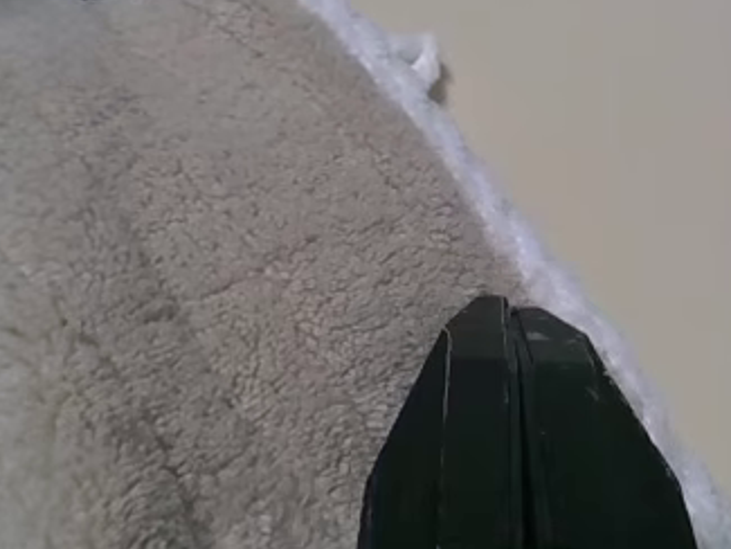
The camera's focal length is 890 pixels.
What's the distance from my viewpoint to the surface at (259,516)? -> 10.8 centimeters
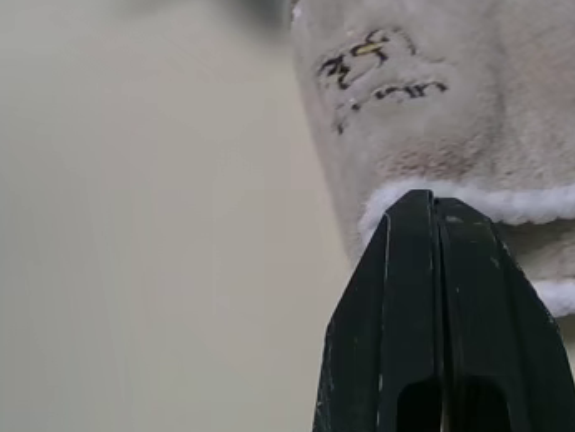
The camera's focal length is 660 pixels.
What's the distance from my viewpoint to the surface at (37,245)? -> 23.4 centimeters
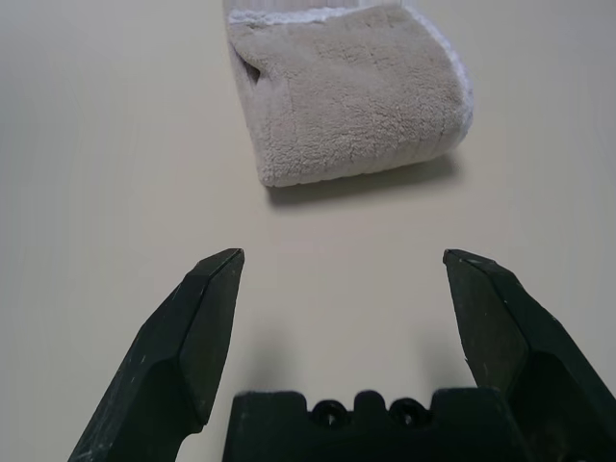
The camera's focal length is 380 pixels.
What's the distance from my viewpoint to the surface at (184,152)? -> 20.1 centimeters
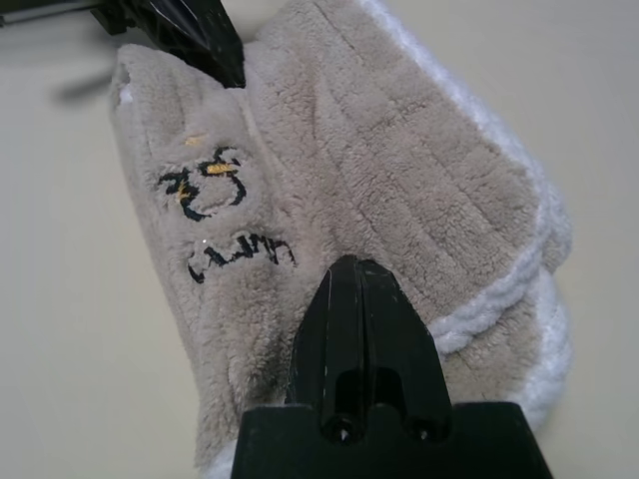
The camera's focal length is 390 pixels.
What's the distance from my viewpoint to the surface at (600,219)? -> 15.0 centimeters
